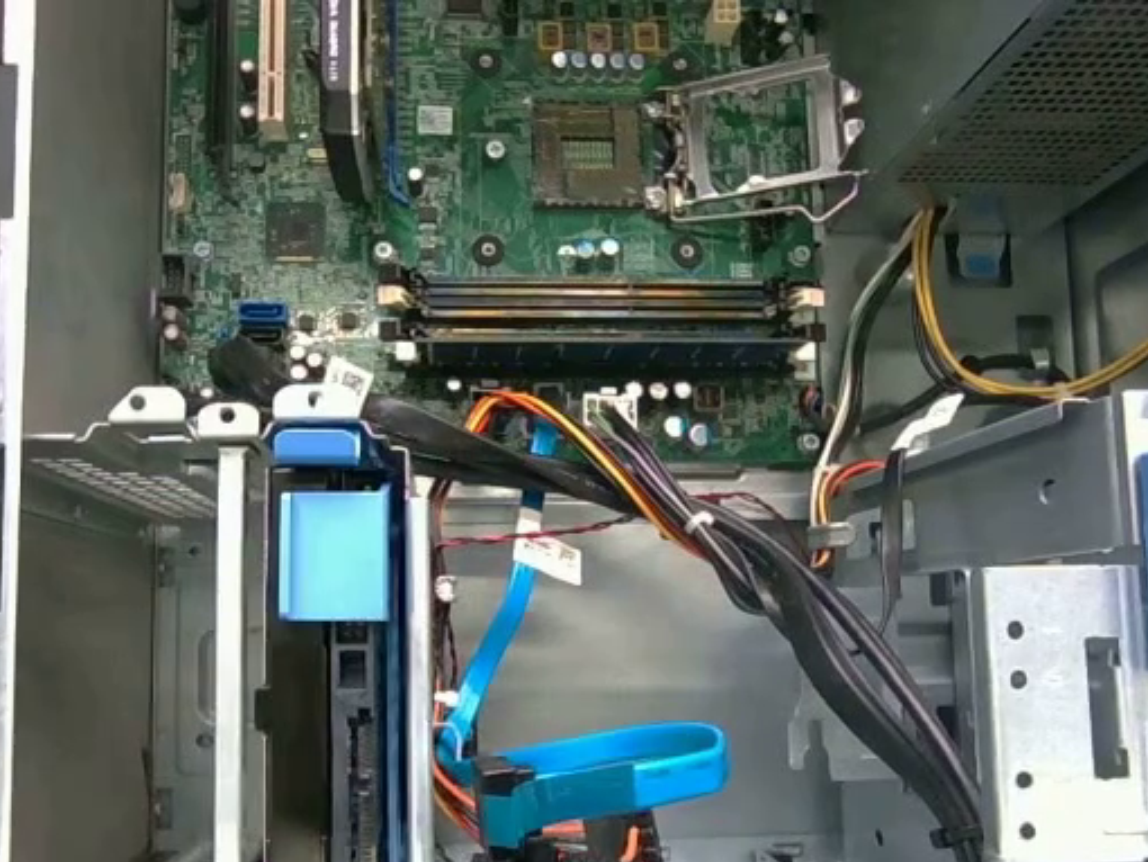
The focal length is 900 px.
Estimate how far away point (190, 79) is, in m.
0.33
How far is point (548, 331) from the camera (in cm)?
32.4
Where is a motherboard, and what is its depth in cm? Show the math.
Location: (415, 192)
Edge pixels: (165, 232), (813, 232)
Size in the image = 813 − 165 = 648 px
Real size ≈ 24.2 cm
Depth = focal length × real size / size in the image = 900 × 24.2 / 648 = 33.6 cm
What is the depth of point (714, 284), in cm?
32.5
